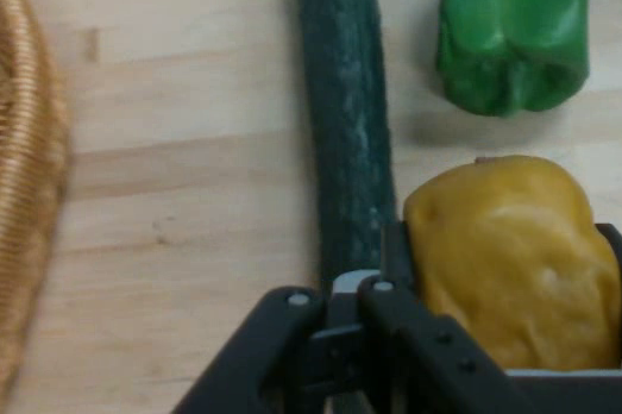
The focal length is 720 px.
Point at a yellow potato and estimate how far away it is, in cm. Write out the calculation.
Pixel: (514, 259)
Endpoints: (420, 290), (612, 252)
Apparent size = √((612 − 420)² + (290 − 252)²) = 196 px
Actual size ≈ 4.1 cm
Depth = focal length × actual size ÷ apparent size = 720 × 4.1 ÷ 196 = 15.1 cm
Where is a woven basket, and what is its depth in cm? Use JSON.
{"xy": [32, 111], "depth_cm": 28.3}
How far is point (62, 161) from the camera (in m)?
0.33
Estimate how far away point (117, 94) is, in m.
0.36
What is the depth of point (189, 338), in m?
0.32
